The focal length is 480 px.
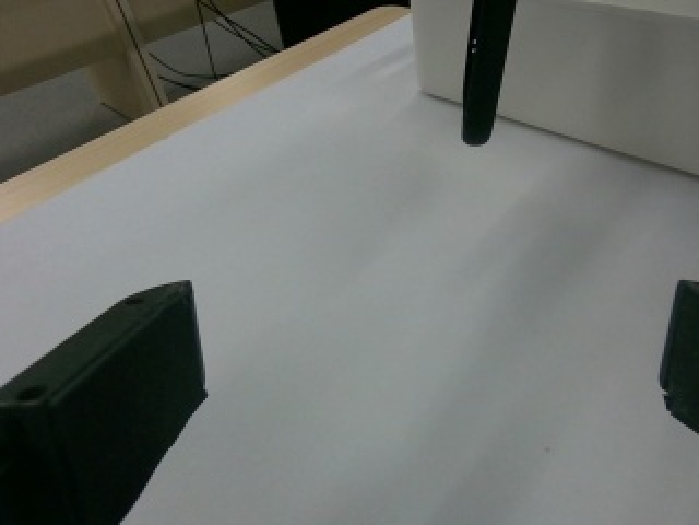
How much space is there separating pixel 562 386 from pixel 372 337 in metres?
0.091

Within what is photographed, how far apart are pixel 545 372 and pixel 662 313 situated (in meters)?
0.074

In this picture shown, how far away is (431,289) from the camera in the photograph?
9.91 inches

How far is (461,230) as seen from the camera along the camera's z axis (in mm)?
283

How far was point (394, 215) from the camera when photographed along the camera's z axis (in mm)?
299

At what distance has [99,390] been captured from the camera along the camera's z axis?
67 millimetres

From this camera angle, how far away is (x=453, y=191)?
12.21 inches

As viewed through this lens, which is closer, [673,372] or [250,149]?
[673,372]

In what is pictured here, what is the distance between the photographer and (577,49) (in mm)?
287

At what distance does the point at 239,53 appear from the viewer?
1906 mm

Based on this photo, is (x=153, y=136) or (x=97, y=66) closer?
(x=153, y=136)

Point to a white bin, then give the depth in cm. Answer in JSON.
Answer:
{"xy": [638, 75], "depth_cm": 27.2}

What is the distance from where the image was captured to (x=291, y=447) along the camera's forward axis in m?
0.199

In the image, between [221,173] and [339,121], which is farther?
[339,121]

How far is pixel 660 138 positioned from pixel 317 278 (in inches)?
9.24

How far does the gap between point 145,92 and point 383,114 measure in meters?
1.491

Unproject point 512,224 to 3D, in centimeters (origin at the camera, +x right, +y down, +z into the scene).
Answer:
(10.0, -2.3, 28.2)

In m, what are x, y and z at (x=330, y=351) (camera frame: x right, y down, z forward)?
(-0.008, 0.043, 0.232)
